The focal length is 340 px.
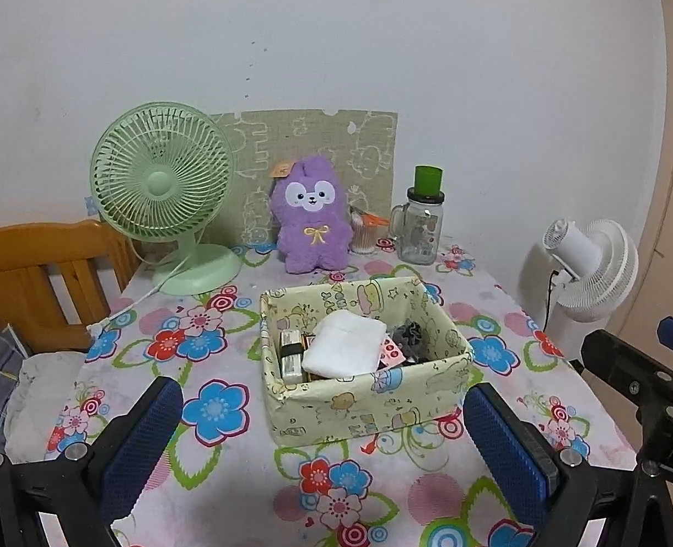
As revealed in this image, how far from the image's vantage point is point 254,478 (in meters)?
0.276

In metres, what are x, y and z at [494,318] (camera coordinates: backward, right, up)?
(-0.508, 0.259, -0.072)

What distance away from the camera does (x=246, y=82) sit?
0.558 metres

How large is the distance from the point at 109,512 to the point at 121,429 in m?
0.026

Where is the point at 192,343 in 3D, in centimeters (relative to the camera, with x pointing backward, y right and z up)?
(-44.2, -20.4, -9.8)

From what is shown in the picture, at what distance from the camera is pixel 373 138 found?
65.9 centimetres

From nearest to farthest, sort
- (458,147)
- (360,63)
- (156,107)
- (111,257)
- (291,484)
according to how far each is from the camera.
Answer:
(291,484), (156,107), (360,63), (111,257), (458,147)

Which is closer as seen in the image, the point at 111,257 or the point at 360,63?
the point at 360,63

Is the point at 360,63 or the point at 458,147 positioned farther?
the point at 458,147

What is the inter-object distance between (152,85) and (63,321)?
655 mm

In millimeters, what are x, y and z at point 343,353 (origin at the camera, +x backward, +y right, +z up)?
(-321, 7, -77)

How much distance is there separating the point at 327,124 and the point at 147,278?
46.5 cm

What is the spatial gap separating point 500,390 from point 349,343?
0.214 meters

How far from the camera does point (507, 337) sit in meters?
0.467

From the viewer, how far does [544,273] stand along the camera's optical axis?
929mm

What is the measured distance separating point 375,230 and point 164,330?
0.437m

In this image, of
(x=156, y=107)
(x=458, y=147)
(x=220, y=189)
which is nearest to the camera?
(x=156, y=107)

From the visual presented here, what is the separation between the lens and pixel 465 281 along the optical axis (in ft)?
1.986

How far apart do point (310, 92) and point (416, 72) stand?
8.88 inches

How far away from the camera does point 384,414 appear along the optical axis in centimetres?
30.2

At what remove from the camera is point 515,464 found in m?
0.072

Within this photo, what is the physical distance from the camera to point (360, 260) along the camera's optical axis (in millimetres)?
667
